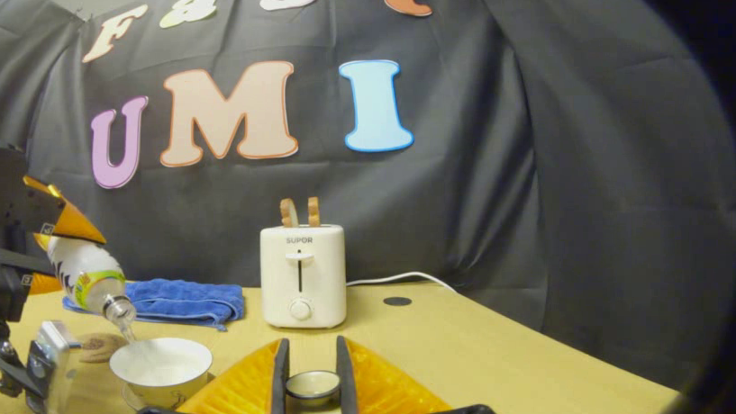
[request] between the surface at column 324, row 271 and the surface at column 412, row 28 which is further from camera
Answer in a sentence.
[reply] It would be the surface at column 412, row 28.
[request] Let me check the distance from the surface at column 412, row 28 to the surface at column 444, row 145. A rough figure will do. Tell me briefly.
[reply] Estimated: 49 cm.
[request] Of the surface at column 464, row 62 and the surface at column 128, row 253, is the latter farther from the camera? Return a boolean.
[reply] false
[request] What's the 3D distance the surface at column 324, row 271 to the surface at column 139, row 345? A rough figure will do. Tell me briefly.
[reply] Roughly 28 cm.
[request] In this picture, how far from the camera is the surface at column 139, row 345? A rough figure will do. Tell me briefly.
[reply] About 17 cm from the camera.
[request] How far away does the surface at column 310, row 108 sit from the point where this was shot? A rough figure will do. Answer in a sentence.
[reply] The camera is 74 cm from the surface at column 310, row 108.
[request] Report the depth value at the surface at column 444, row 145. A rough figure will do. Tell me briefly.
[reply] Roughly 75 cm from the viewpoint.
